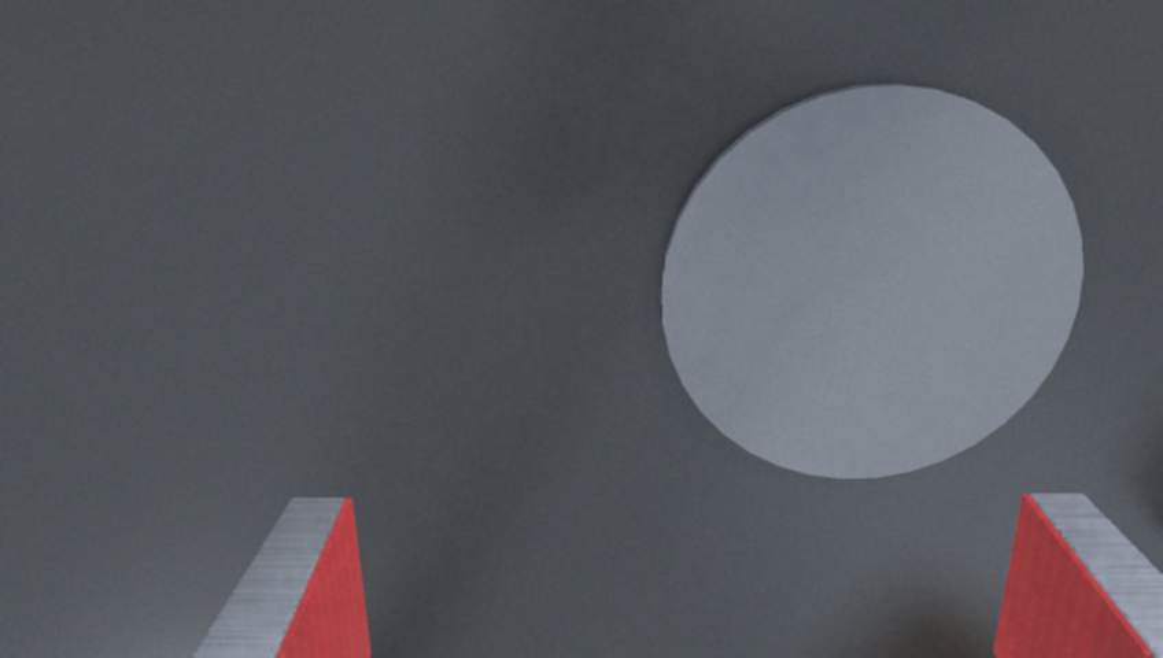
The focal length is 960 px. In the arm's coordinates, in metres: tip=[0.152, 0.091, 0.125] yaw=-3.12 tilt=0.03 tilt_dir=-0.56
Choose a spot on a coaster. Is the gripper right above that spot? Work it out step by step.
Coaster: at (871, 281)
Where the gripper would land: (651, 272)
Error right in the image ≈ 0.049 m
Error up in the image ≈ -0.001 m
Image right, in the arm's axes = (cos(yaw), sin(yaw)) = (cos(-3.12), sin(-3.12)) = (-1.000, -0.022)
Image up, in the arm's axes = (-sin(yaw), cos(yaw)) = (0.022, -1.000)
Move = error right × image right + error up × image up = 0.049 × (-1.000, -0.022) + (-0.001) × (0.022, -1.000) = (-0.049, 0.000) m
Target = tip + move = (0.152, 0.091) + (-0.049, 0.000) = (0.103, 0.091) m
Length of the move = √((-0.049)² + 0.000²) = 0.049 m
Lined up (within 0.02 m)? 0.049 ≥ 0.02, so no
